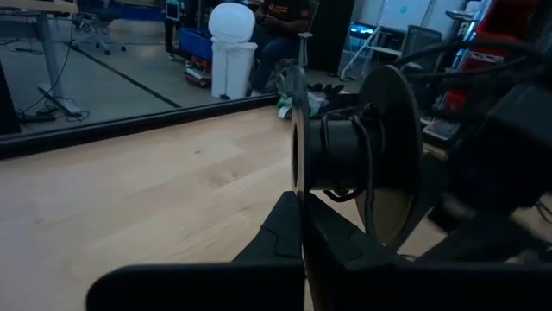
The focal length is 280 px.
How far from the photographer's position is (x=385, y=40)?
3565 millimetres

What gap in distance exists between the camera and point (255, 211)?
30.3cm

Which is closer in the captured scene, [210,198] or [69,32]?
[210,198]

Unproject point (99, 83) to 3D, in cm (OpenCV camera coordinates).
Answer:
(-179.1, -74.8, 278.2)

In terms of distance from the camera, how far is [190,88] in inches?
124.17

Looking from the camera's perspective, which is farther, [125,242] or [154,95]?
[154,95]

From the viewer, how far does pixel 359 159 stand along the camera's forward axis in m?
0.12

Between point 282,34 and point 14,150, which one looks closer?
point 14,150

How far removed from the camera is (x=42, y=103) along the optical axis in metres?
2.20

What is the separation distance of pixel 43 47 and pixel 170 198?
2591 mm

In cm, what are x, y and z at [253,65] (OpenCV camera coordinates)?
(-25.5, -95.6, 288.3)

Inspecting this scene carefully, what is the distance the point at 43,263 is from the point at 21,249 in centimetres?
2.5

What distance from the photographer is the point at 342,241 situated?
6.8 centimetres

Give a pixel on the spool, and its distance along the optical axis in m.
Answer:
(362, 164), 0.116 m

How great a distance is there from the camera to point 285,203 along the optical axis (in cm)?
9.4

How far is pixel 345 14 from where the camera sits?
3.29 metres

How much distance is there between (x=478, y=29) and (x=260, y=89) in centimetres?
193.8

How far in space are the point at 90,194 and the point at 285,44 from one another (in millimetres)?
2753
